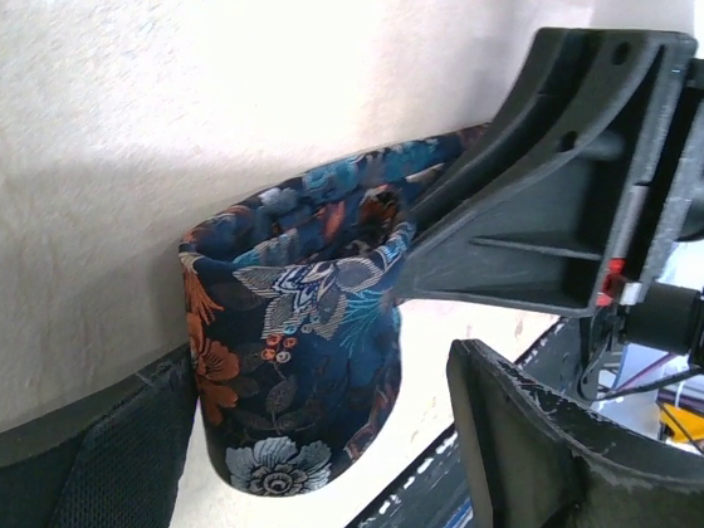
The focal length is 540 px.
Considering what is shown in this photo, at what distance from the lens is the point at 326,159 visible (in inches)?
7.64

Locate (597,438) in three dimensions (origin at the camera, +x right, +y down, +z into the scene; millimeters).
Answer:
(38, 27, 83)

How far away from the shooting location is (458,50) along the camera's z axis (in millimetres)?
243

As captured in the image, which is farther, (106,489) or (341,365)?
(341,365)

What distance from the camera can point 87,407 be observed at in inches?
3.87

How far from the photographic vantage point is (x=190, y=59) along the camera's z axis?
14.8cm

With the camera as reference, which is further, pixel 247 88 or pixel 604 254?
pixel 604 254

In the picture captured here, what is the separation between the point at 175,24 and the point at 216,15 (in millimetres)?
14

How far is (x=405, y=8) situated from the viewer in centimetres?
21.1

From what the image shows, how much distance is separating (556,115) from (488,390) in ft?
0.430

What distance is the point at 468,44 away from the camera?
0.248 m

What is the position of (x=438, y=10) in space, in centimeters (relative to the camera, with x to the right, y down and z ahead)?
(3.7, -10.7, 22.7)

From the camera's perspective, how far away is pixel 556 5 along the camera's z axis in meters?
0.309

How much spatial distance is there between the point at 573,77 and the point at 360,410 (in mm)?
154

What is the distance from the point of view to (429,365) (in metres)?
0.280

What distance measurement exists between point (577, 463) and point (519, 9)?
0.874 ft

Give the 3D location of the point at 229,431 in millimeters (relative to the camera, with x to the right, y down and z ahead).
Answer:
(-30, 41, 133)

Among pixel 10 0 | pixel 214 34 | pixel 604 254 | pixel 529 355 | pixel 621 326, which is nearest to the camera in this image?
pixel 10 0

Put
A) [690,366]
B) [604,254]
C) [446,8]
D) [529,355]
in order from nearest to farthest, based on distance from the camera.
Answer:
1. [604,254]
2. [446,8]
3. [529,355]
4. [690,366]

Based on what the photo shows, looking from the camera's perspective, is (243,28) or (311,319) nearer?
(311,319)

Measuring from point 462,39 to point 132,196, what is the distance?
170 mm

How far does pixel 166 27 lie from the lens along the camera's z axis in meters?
0.141

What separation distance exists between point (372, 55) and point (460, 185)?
0.059 metres
